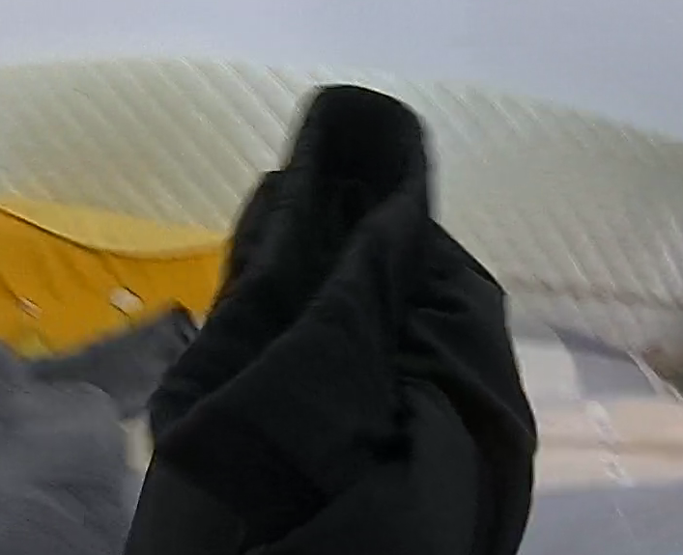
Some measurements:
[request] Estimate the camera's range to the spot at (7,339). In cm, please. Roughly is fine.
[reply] Roughly 87 centimetres from the viewpoint.
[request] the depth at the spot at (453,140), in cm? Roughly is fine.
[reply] Approximately 107 centimetres.
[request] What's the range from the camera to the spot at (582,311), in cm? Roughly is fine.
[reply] 116 centimetres, roughly.
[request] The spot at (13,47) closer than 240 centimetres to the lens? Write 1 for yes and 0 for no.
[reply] 1
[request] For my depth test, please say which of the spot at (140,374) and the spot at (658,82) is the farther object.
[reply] That would be the spot at (658,82).
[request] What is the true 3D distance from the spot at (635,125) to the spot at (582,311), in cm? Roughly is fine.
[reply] 41 centimetres
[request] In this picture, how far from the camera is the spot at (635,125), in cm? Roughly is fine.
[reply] Approximately 109 centimetres.
